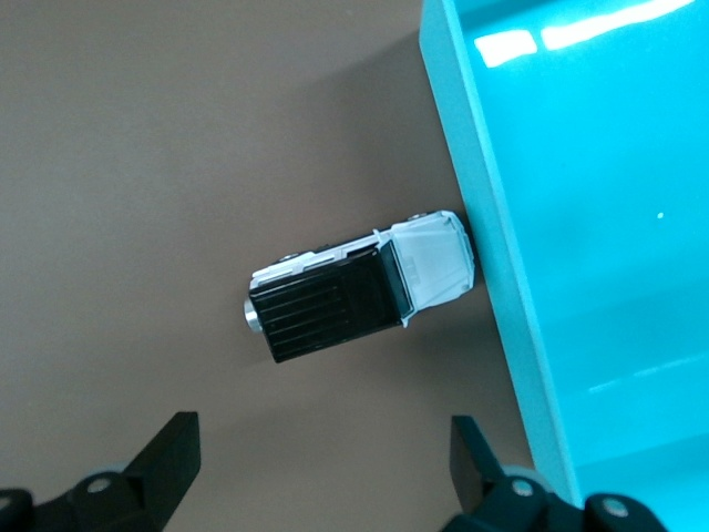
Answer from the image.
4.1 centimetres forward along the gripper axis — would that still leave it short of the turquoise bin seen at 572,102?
Yes.
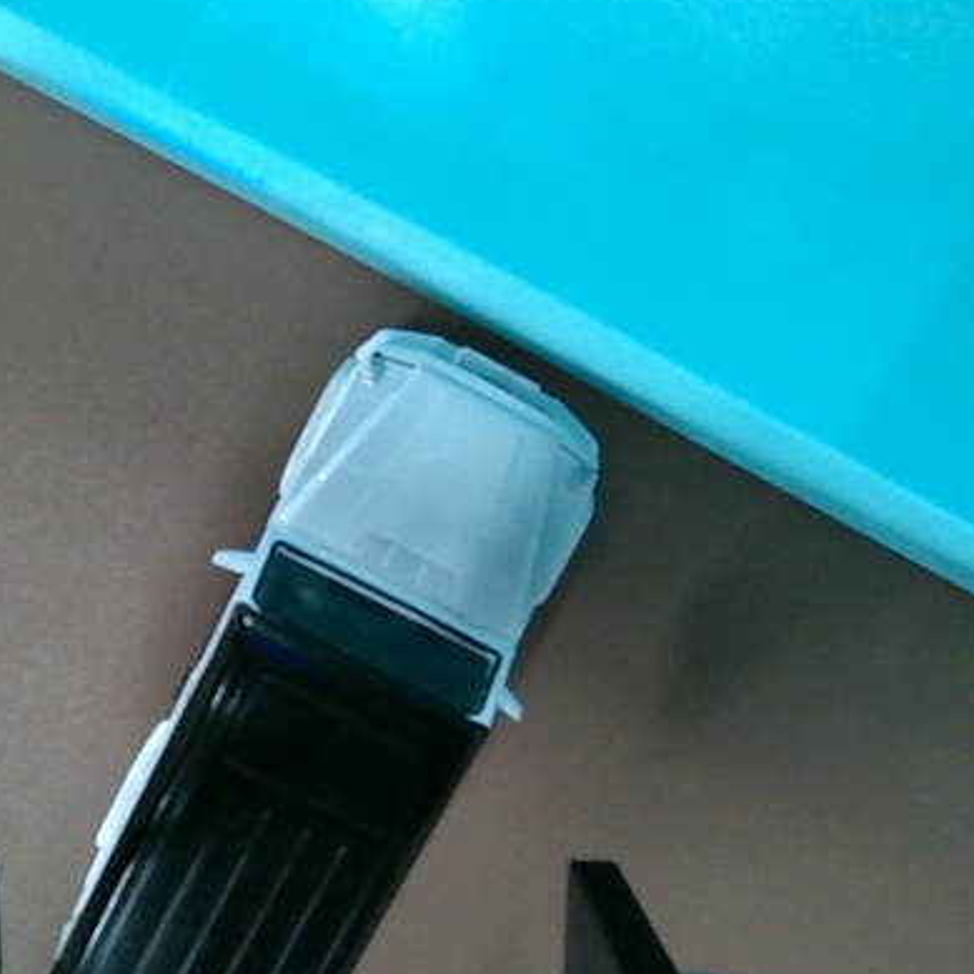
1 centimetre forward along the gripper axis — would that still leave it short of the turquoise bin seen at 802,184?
Yes.
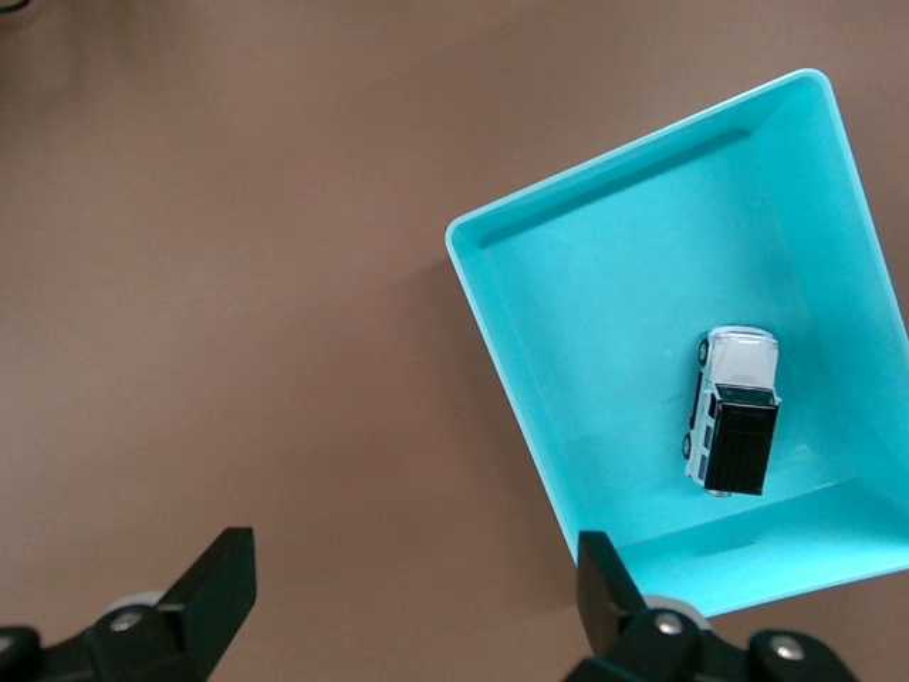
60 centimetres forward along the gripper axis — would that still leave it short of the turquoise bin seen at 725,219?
No.
